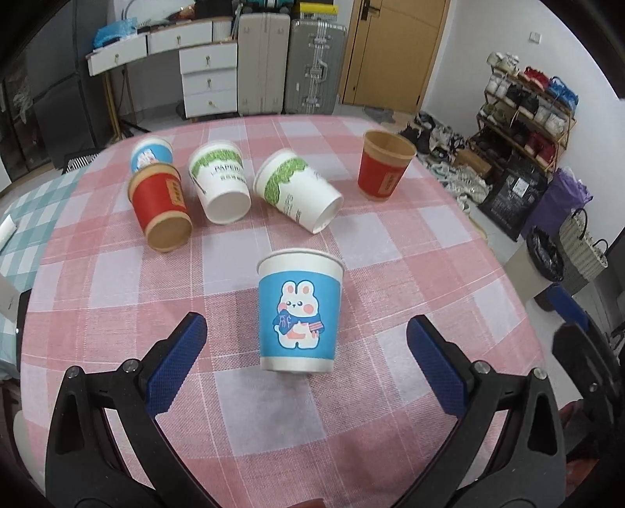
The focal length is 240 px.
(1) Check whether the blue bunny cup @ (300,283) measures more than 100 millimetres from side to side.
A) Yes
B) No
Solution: B
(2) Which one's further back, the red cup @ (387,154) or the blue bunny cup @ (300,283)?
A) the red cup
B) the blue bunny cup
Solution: A
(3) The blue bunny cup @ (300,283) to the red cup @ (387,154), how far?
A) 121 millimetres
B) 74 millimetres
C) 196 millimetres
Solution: C
